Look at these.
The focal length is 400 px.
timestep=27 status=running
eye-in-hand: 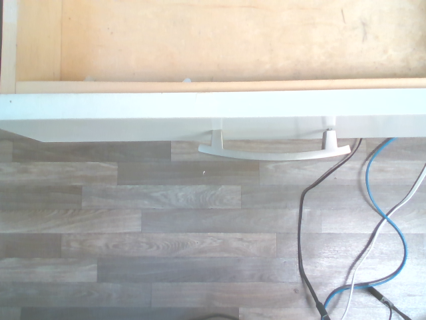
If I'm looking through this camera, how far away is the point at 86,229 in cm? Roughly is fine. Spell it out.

one hundred twelve centimetres

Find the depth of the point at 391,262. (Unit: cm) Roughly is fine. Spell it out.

one hundred nine centimetres

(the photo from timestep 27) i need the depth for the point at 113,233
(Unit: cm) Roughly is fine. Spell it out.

one hundred twelve centimetres

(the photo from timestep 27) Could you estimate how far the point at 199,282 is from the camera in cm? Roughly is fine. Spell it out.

one hundred ten centimetres

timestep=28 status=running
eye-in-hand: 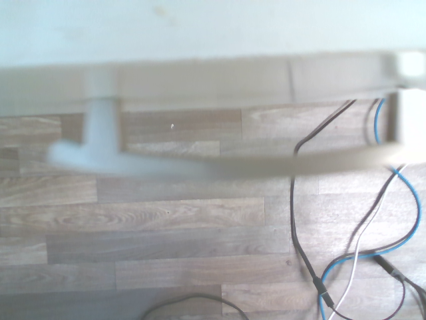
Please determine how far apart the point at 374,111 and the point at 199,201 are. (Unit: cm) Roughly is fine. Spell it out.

forty-four centimetres

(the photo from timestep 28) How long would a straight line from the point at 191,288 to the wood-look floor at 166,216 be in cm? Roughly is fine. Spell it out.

seventeen centimetres

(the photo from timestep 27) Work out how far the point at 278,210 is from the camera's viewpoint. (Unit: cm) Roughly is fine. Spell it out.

one hundred eleven centimetres

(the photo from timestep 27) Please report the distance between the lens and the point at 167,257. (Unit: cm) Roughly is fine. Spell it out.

one hundred eleven centimetres

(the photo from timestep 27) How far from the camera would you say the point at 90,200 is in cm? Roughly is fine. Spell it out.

one hundred twelve centimetres

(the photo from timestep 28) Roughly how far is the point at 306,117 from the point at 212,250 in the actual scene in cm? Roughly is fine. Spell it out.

thirty-six centimetres

